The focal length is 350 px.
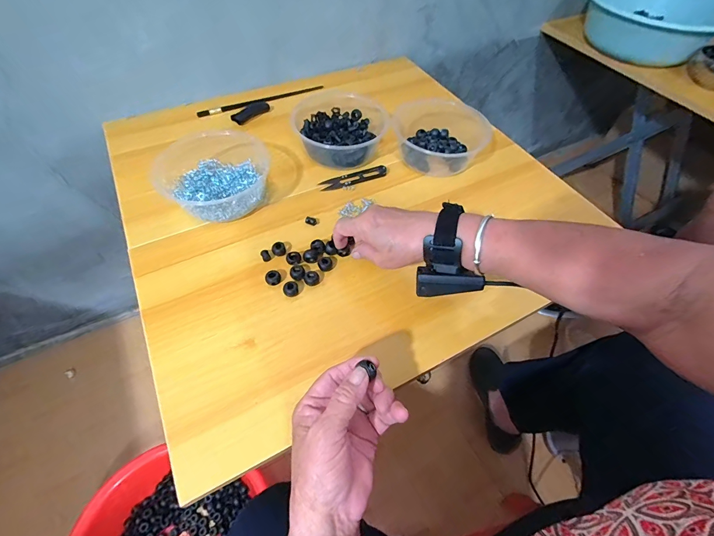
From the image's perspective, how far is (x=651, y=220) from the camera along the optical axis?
1104 mm

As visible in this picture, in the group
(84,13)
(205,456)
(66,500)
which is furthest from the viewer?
(66,500)

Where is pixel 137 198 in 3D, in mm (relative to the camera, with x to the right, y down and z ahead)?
(-301, -96, 475)

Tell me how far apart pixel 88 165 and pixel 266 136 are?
30.9cm

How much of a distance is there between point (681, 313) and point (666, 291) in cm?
1.8

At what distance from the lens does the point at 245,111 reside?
0.570 metres

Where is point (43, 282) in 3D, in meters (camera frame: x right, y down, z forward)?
(-0.649, 0.031, 0.715)

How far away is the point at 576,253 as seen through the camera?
0.902 feet

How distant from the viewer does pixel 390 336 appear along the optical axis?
367 millimetres

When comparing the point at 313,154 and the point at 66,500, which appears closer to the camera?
the point at 313,154

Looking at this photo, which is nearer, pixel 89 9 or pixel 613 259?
pixel 613 259

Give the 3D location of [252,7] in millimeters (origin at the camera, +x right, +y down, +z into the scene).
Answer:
(-166, -416, 553)

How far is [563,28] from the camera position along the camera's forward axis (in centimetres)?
73.7

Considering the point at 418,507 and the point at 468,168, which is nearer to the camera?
the point at 468,168

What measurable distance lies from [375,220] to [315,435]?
0.203m

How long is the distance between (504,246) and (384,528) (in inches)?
24.27

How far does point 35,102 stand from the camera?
1.622ft

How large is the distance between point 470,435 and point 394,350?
20.09 inches

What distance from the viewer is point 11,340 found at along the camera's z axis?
31.03 inches

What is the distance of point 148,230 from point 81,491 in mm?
670

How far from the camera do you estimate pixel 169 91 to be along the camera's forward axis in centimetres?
57.9

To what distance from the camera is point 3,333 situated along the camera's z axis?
0.771m

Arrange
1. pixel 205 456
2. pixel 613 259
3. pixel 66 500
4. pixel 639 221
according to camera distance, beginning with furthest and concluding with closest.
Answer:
pixel 639 221 → pixel 66 500 → pixel 205 456 → pixel 613 259
